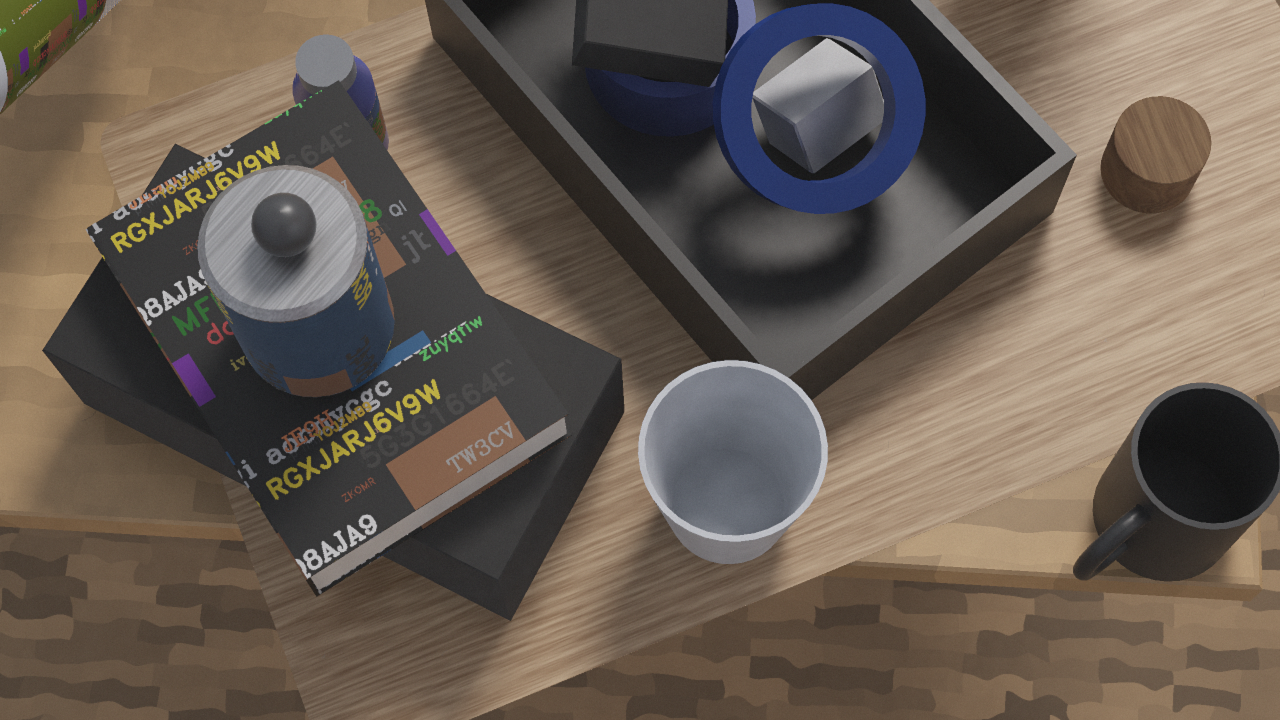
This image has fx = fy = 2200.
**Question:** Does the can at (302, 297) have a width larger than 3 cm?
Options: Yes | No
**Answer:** Yes

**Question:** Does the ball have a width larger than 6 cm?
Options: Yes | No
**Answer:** No

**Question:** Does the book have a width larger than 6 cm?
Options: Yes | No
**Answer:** Yes

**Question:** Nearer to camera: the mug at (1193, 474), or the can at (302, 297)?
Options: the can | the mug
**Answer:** the can

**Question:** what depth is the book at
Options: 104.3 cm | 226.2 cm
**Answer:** 104.3 cm

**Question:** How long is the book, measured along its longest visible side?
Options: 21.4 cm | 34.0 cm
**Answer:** 21.4 cm

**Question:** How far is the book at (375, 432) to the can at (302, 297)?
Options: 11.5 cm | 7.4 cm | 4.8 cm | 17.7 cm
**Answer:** 11.5 cm

